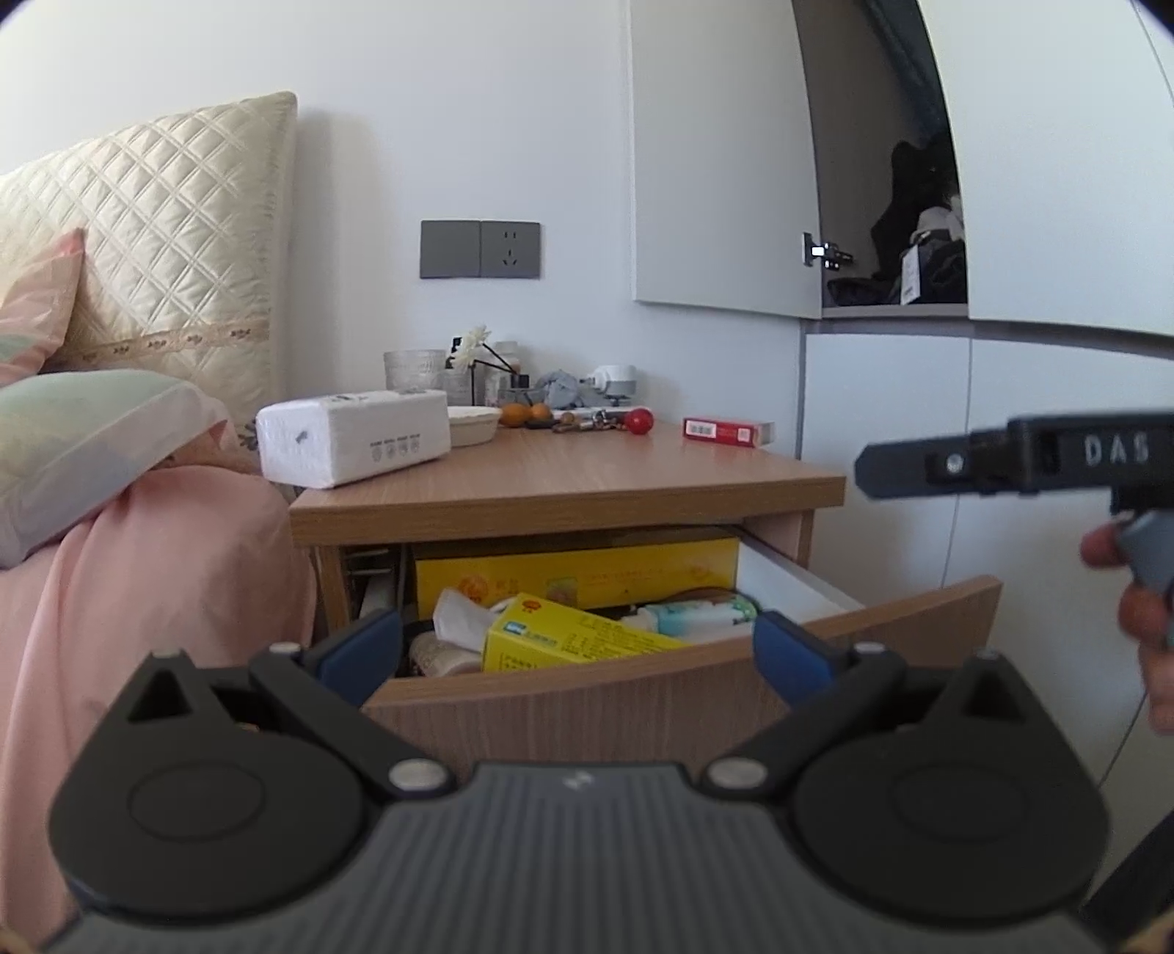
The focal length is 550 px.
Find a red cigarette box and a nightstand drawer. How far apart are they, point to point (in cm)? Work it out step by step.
Red cigarette box: at (727, 431), depth ~ 53.8 cm
Nightstand drawer: at (661, 683), depth ~ 19.2 cm
Gap across the image ~ 17.5 cm
Depth gap = 53.8 - 19.2 = 34.6 cm
Straight-line distance = sqrt(gap across the image**2 + depth gap**2) = sqrt(17.5**2 + 34.6**2) = 38.8 cm
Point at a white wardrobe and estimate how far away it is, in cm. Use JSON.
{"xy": [918, 412], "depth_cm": 66.0}
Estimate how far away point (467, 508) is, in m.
0.325
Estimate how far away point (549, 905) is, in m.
0.039
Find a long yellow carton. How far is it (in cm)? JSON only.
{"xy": [580, 569], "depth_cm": 41.4}
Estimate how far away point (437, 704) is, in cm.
17.2
